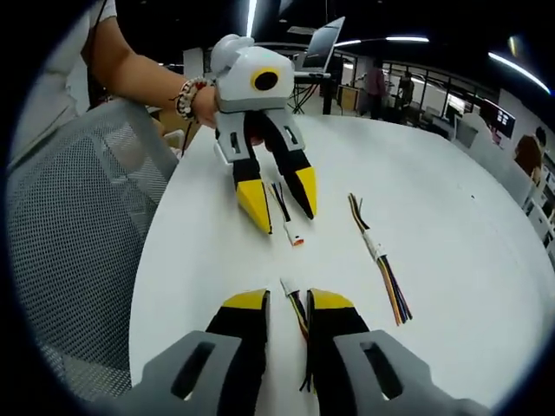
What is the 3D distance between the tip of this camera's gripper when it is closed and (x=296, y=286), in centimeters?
1.0

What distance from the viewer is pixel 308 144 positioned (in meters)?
0.350

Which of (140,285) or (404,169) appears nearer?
(140,285)

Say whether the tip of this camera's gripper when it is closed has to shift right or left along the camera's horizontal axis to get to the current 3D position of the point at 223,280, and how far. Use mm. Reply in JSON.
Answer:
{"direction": "left", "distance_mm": 62}

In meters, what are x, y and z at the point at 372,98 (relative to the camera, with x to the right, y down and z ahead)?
(2.285, -2.934, 3.699)

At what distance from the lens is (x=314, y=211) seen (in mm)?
175

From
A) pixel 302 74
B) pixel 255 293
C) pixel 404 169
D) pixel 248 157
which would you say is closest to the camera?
pixel 255 293

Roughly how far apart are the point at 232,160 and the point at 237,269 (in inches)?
3.78

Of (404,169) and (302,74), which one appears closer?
(404,169)

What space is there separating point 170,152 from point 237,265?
0.270 m

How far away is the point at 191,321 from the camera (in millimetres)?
109

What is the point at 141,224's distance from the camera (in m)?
0.192

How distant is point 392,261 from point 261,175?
19.9cm

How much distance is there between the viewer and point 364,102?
3.889 meters

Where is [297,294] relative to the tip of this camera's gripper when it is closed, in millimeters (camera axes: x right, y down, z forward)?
(-1, 9, 4)

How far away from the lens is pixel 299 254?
0.527ft

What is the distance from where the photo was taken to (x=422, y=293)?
0.123m

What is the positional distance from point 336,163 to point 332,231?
155 millimetres

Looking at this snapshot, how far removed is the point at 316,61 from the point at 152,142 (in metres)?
0.635

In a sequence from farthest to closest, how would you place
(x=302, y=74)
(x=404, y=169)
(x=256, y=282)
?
(x=302, y=74) → (x=404, y=169) → (x=256, y=282)

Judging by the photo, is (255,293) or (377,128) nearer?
(255,293)

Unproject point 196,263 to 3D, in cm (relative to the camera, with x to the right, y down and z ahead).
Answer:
(-8.0, 4.7, 14.8)

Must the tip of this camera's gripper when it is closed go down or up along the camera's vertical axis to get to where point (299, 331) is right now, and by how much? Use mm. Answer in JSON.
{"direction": "down", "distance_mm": 30}

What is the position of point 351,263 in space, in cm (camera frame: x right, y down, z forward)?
(6.0, 4.7, 15.3)

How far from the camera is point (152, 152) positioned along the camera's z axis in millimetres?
245

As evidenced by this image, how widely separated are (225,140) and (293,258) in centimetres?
12.7

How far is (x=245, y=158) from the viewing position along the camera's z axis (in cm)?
16.2
